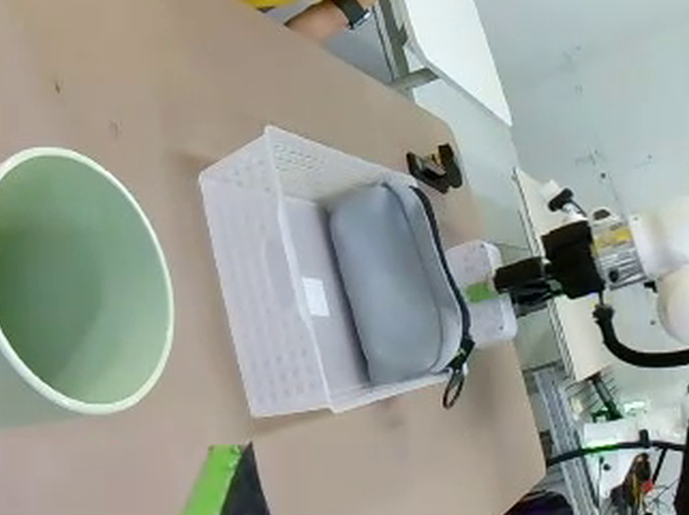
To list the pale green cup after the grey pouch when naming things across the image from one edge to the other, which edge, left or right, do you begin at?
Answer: right
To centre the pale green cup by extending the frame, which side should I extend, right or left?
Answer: left
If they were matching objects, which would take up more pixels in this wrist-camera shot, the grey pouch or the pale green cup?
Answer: the pale green cup
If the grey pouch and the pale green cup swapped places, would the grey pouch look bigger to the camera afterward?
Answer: yes
